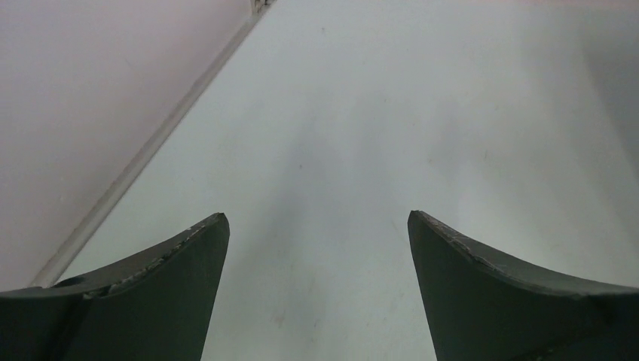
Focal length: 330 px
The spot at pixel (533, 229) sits 9.6 in from the camera.
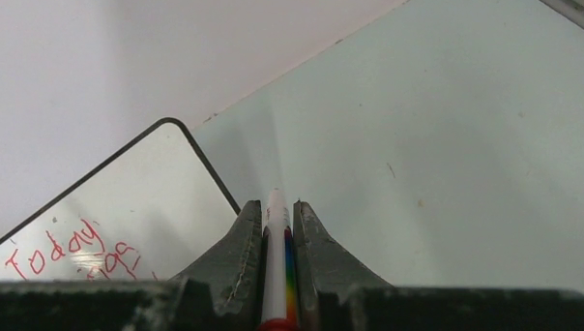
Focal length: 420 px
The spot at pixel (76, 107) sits 28.9 in from the camera.
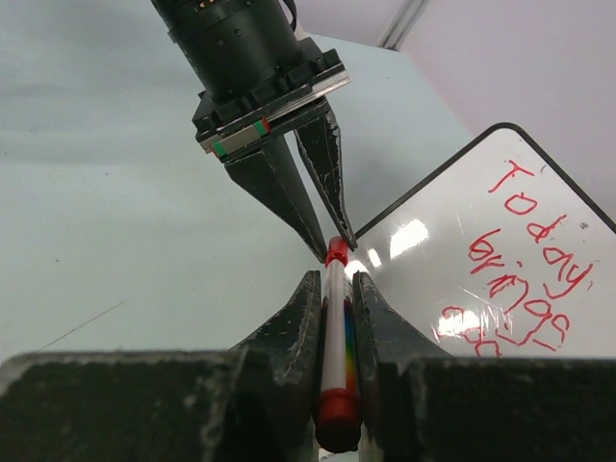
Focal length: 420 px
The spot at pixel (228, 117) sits 8.0 in from the camera.
